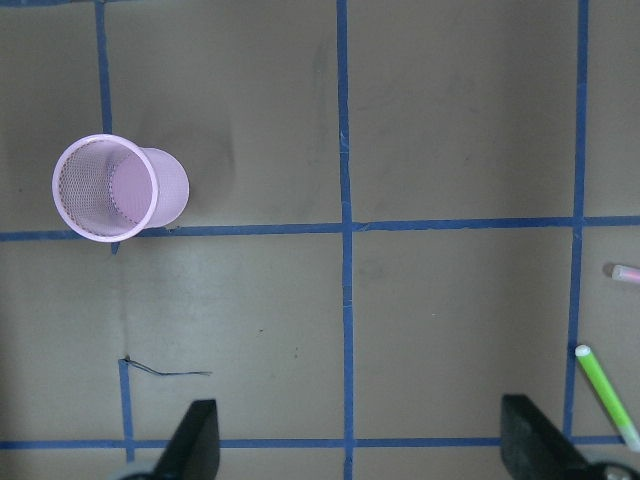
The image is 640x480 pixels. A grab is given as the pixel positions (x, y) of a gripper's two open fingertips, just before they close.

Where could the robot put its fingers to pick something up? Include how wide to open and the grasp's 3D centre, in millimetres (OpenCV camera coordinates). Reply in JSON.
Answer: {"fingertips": [[79, 127], [122, 172]], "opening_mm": 53, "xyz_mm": [-194, -79, 408]}

